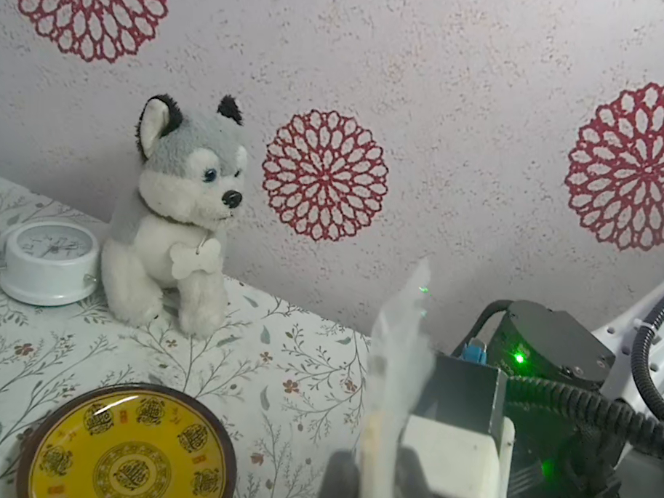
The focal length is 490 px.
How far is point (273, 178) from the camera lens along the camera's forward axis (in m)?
0.681

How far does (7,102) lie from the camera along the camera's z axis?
0.711 m

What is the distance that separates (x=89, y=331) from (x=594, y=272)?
621mm

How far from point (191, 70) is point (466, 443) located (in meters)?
0.605

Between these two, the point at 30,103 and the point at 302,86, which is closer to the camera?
the point at 302,86

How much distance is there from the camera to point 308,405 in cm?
55.9

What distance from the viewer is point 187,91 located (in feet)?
2.159

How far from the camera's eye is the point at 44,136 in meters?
0.719

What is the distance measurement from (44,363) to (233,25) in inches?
15.97

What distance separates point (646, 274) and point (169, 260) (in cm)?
61.3

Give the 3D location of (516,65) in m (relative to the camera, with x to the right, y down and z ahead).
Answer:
(0.230, -0.215, 0.570)

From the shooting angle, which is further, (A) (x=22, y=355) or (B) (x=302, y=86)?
(B) (x=302, y=86)

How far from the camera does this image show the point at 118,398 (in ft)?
1.541

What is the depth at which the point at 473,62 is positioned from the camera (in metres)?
0.577

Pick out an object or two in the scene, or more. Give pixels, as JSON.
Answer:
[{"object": "clear packaging", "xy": [397, 355]}]

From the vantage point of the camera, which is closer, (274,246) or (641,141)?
(641,141)

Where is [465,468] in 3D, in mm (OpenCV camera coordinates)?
(43, 64, 158)

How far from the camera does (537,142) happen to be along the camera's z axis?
0.599 m
